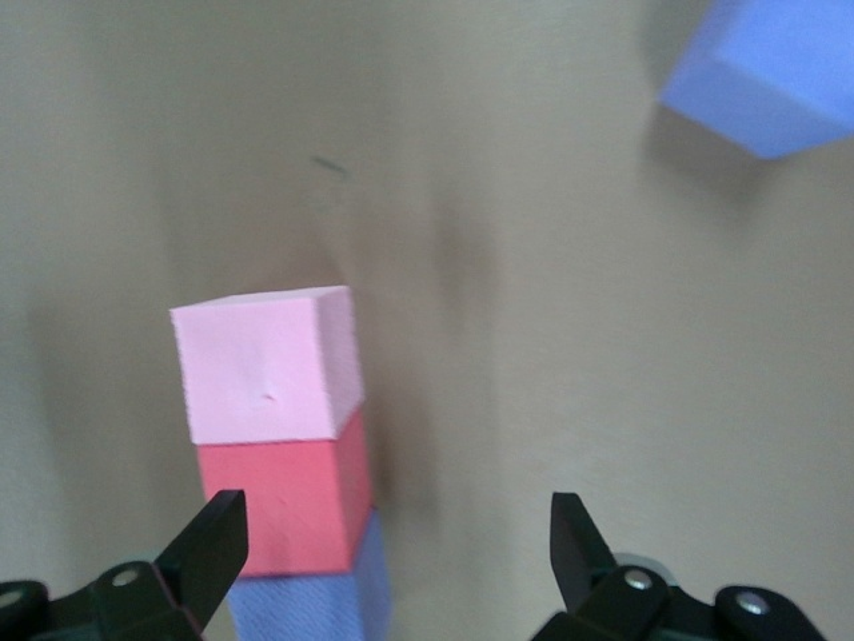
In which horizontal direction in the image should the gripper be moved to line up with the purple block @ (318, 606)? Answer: Left.
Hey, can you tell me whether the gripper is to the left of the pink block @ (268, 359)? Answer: Nope.
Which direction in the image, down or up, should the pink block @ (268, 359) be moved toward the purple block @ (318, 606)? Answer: Down.
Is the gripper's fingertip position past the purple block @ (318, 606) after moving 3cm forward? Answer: Nope.
